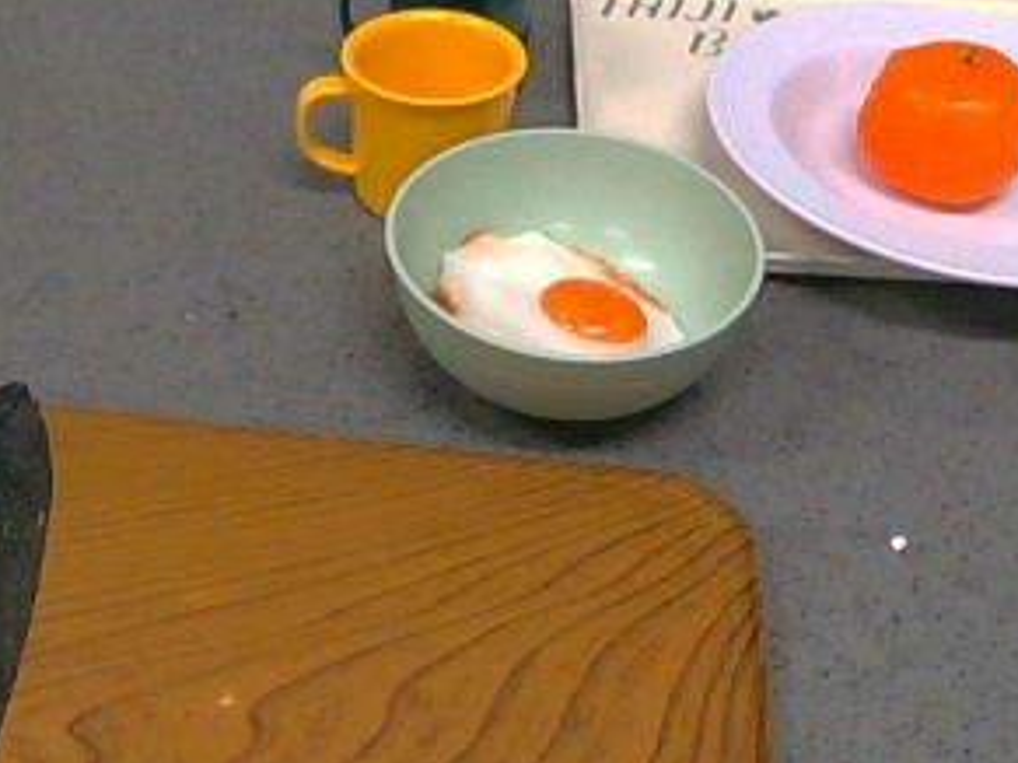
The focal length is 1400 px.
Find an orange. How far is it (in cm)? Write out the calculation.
Position in the image: (949, 117)
Edge pixels: (912, 194), (985, 47)
Size in pixels = √((985 - 912)² + (194 - 47)²) = 164 px
Physical size ≈ 7.1 cm
Depth = focal length · physical size / size in pixels = 1400 · 7.1 / 164 = 60.6 cm
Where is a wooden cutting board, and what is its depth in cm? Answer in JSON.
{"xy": [372, 719], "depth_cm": 37.9}
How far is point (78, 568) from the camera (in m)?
0.417
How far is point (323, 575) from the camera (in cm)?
41.9
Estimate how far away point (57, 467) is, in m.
0.452
